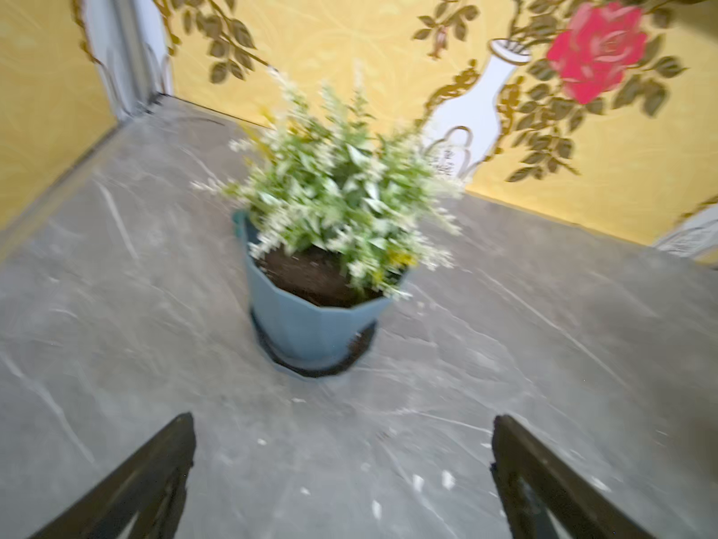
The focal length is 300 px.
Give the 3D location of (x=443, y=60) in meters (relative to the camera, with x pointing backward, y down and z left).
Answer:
(-0.435, -0.281, -0.119)

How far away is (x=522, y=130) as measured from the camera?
514 mm

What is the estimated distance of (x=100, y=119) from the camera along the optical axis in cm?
38.1

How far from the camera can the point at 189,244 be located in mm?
326

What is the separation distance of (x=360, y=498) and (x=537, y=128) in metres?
0.554

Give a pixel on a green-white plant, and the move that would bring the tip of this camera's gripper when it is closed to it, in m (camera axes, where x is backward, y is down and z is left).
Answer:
(316, 321), offset (-0.106, -0.015, 0.023)

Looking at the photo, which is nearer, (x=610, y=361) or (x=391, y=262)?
(x=391, y=262)

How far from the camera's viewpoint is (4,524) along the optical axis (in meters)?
0.178

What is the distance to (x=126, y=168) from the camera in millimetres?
358

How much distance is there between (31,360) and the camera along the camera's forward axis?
0.738 feet

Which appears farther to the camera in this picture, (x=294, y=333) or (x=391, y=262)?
(x=294, y=333)

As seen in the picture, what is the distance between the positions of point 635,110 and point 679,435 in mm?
427

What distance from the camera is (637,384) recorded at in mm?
413

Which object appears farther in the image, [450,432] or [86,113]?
[86,113]

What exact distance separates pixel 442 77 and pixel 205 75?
0.364 metres

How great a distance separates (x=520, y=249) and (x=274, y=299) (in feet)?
1.470

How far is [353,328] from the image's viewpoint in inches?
8.94

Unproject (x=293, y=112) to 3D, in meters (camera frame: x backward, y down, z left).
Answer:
(-0.196, -0.099, 0.045)
